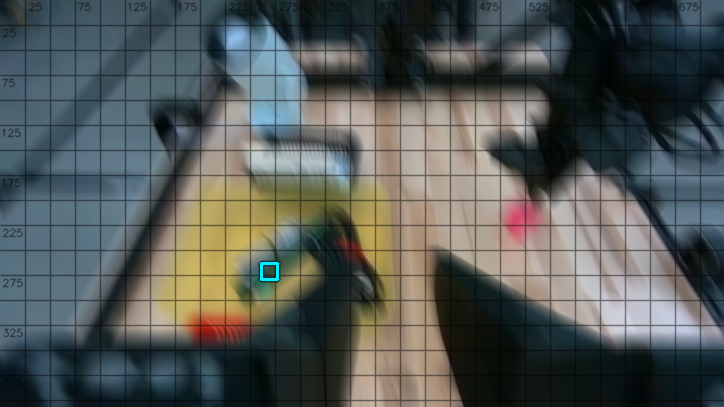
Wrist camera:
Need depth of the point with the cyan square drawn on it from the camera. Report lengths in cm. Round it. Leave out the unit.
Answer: 47
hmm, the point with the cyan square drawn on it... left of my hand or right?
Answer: left
